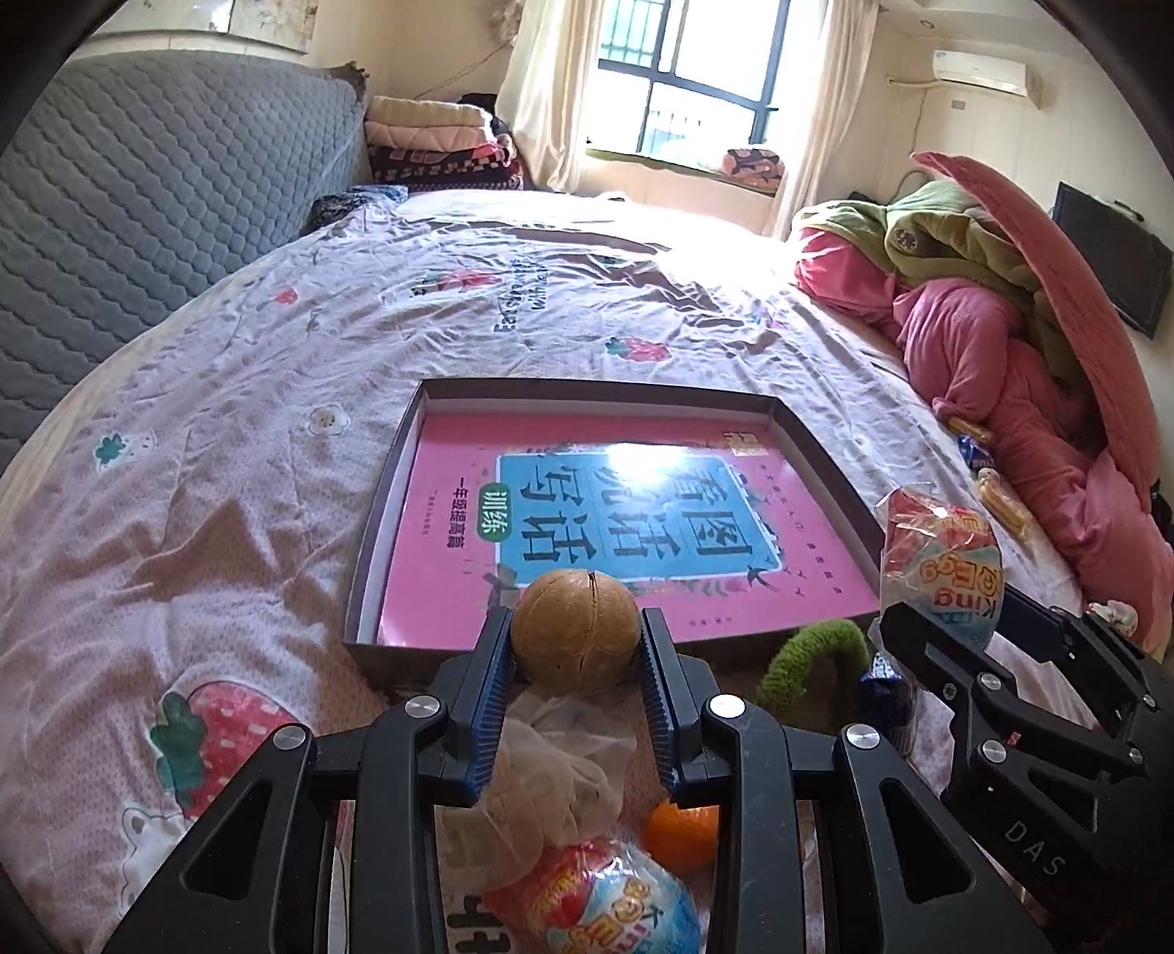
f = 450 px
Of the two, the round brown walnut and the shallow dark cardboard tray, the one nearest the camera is the round brown walnut.
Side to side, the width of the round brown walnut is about 2.9 cm.
